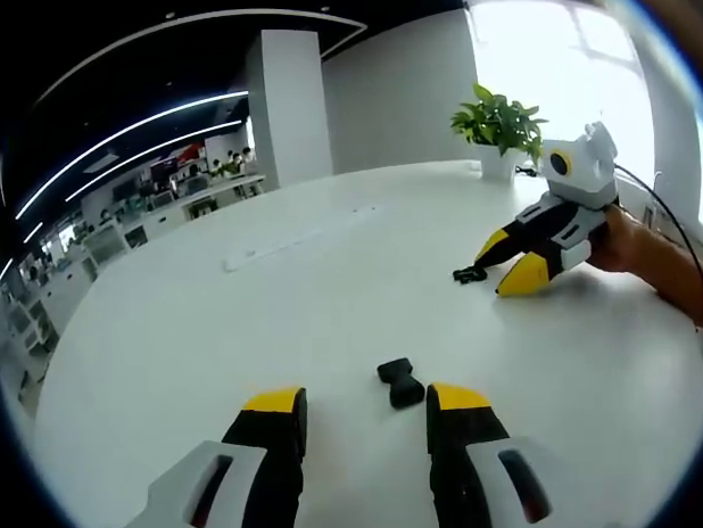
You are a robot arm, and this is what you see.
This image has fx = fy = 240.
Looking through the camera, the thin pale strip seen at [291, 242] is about 0.343 m away.
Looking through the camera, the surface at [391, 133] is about 2.418 m away.
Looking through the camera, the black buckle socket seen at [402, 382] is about 0.121 m away.
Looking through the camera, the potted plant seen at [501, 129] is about 0.592 m away.
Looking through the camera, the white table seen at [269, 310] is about 0.207 m away.
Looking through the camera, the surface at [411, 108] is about 2.110 m away.
